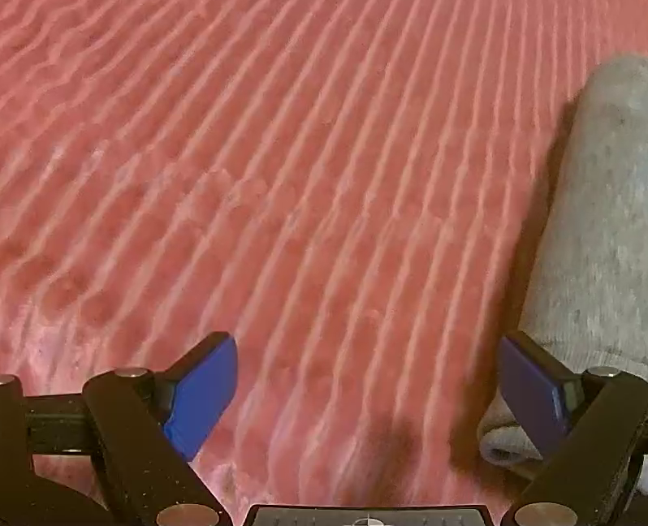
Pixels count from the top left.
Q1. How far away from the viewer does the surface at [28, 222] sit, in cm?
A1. 18.9 cm

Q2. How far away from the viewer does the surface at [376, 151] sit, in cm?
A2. 28.1 cm

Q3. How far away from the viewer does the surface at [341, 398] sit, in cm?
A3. 21.1 cm

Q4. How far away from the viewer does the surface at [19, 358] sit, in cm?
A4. 16.8 cm

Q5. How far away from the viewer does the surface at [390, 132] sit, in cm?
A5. 29.0 cm

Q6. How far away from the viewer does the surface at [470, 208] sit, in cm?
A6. 28.4 cm

